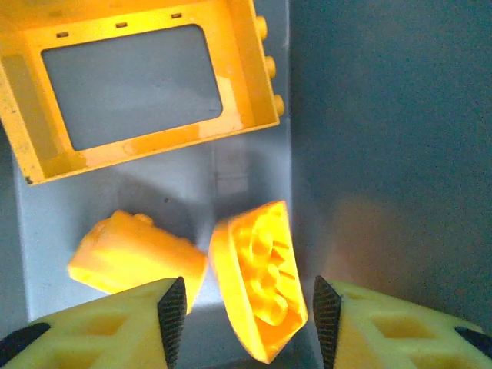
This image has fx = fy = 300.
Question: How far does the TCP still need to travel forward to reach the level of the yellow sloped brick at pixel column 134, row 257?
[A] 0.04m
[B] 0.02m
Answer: B

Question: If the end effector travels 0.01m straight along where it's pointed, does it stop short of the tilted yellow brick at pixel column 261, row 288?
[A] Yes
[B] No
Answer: A

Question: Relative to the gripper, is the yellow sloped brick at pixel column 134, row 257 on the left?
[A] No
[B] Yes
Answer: B

